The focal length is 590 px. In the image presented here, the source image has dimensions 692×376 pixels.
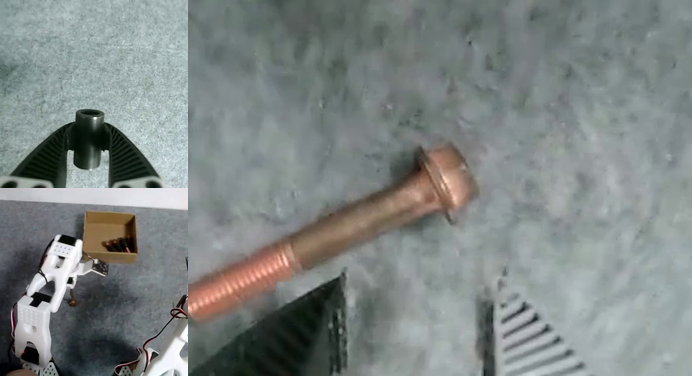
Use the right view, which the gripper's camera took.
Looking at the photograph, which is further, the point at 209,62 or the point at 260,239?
the point at 260,239

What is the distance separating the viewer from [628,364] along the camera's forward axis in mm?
209

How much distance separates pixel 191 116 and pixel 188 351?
6.6 cm

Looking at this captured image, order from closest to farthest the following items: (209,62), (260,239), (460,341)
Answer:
(209,62) → (260,239) → (460,341)

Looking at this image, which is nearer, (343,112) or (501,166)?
(343,112)

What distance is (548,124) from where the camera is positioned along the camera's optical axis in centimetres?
15.9

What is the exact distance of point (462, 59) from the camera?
14.3 centimetres

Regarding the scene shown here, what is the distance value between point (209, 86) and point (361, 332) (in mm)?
81

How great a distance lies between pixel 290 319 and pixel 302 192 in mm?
43

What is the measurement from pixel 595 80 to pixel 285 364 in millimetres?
106

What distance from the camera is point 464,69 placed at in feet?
0.475

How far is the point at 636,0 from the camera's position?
0.497ft

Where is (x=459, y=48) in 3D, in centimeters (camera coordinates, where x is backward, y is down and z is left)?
(-14.2, -3.3, -0.5)

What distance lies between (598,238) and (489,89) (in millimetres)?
61

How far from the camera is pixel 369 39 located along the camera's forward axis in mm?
134

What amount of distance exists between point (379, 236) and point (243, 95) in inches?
2.04

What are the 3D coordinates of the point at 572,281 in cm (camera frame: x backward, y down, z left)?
(-18.4, 2.8, -4.0)

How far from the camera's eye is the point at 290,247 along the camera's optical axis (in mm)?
147

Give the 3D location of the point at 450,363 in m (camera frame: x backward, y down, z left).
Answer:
(-0.184, 0.054, -0.003)

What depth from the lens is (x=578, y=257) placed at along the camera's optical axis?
181 millimetres

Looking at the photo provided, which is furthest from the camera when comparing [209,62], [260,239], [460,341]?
[460,341]

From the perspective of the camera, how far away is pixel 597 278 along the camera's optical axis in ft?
0.614
